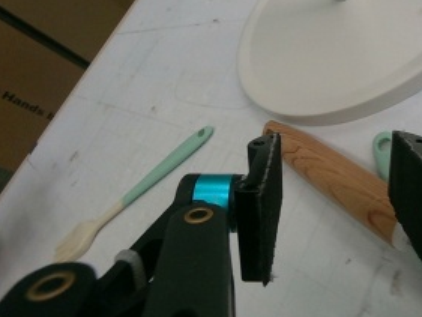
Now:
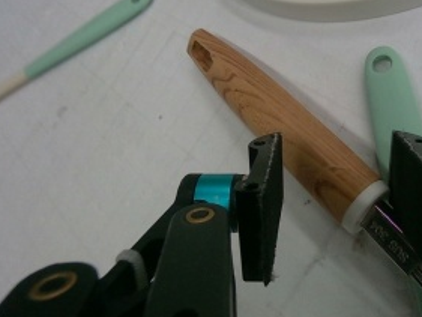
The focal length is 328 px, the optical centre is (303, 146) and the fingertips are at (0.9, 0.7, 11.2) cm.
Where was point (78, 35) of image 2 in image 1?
[160, 167]
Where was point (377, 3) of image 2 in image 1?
[373, 103]
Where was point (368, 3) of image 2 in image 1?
[366, 104]
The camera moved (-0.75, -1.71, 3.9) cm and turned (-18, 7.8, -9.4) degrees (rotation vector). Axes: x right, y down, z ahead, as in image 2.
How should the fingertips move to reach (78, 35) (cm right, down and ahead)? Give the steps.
Same point in image 1: (160, 167)
Lens distortion: small
With the camera's turn undone = (160, 167) rotated by (18, -7.8, 9.4) degrees = (103, 29)
Disparity in x = 103 − 78 = 25 px
Pixels from centre = 103 − 303 = -200 px
Depth = (focal length × move right − pixels from centre × move ahead) / disparity = (328 × (-0.75) − (-200) × 3.9) / 25 = (-246 − (-780)) / 25 = 534 / 25 = 21.4 cm
Right of the camera ≈ -14.9 cm
Down from the camera ≈ -7.3 cm
From the fingertips = (right, down, depth) − fingertips = (-14.9, -7.3, 21.4) − (0.9, 0.7, 11.2) = (-15.8, -8.0, 10.2) cm
Would closing now pinch that exact spot? no
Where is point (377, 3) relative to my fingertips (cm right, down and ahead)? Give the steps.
Same point in image 1: (373, 103)
Lens distortion: small
With the camera's turn undone = (373, 103) rotated by (18, -7.8, 9.4) degrees = (347, 2)
Disparity in x = 347 − 377 = -30 px
Pixels from centre = 347 − 303 = 44 px
Depth = (focal length × move right − pixels from centre × move ahead) / disparity = (328 × (-0.75) − 44 × 3.9) / (-30) = (-246 − 171.6) / (-30) = -417.6 / (-30) = 13.9 cm
Right of the camera = (x − centre x) × depth / focal length = (377 − 303) × 13.9 / 328 = 3.1 cm
Down from the camera = (y − centre y) × depth / focal length = (3 − 146) × 13.9 / 328 = -6.1 cm
From the fingertips = (right, down, depth) − fingertips = (3.1, -6.1, 13.9) − (0.9, 0.7, 11.2) = (2.2, -6.8, 2.7) cm
Would closing now pinch that exact spot? no
